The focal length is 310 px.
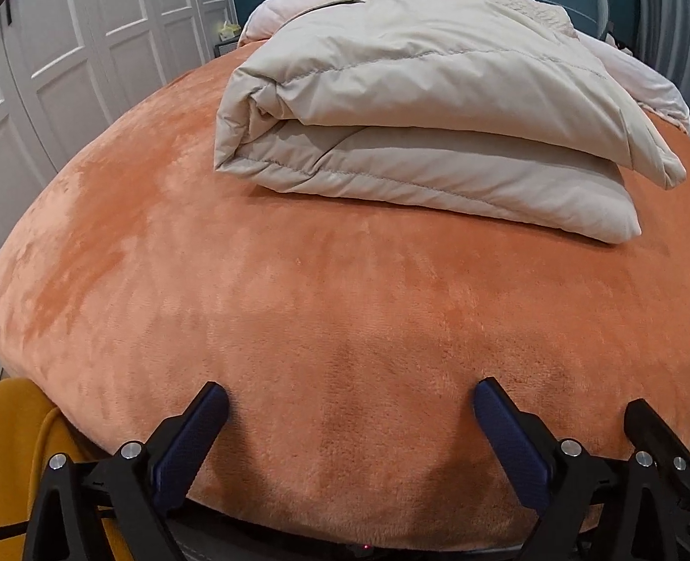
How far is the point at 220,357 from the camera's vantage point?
0.110 metres

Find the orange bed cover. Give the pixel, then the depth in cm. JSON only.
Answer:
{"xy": [298, 313], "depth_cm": 12.0}

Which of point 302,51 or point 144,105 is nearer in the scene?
point 302,51

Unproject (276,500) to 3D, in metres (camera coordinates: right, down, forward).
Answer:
(-0.023, 0.070, 0.078)

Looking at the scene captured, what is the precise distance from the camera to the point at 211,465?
3.33 inches

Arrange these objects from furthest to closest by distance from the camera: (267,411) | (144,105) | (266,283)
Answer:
1. (144,105)
2. (266,283)
3. (267,411)

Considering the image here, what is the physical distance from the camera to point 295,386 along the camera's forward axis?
102mm

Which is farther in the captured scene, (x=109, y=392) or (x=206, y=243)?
(x=206, y=243)

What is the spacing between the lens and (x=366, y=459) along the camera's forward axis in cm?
8.5

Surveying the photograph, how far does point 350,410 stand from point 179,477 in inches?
2.32

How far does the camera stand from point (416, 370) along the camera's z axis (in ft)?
0.336

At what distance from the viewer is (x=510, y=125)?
9.8cm

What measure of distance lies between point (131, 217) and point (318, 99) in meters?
0.157

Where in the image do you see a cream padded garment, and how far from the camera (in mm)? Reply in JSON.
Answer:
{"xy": [427, 130], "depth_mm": 121}

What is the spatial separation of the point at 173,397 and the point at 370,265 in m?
0.099

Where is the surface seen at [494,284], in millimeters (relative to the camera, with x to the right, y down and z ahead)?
(65, 1, 122)

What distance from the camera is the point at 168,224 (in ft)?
0.538

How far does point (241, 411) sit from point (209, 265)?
75 mm

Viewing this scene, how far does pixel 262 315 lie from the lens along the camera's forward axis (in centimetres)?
12.0
